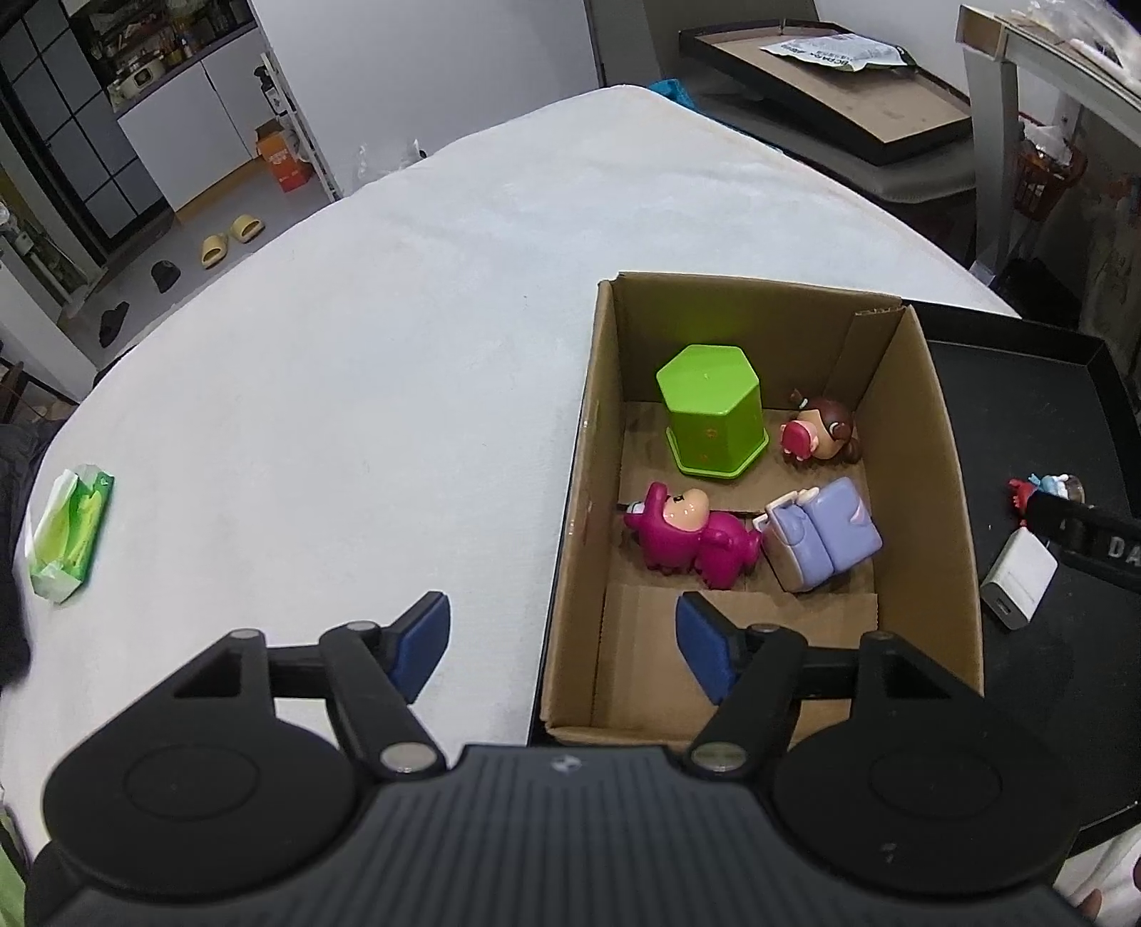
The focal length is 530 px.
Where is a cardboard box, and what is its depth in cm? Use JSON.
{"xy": [291, 172], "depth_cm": 165.3}
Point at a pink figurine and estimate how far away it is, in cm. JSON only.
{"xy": [679, 533], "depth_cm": 24.5}
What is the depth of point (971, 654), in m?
0.139
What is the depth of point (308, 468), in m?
0.358
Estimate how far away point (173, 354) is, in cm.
49.5
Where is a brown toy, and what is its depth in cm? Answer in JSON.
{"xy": [821, 433], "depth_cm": 26.2}
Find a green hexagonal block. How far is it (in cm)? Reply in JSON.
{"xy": [711, 387], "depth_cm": 24.8}
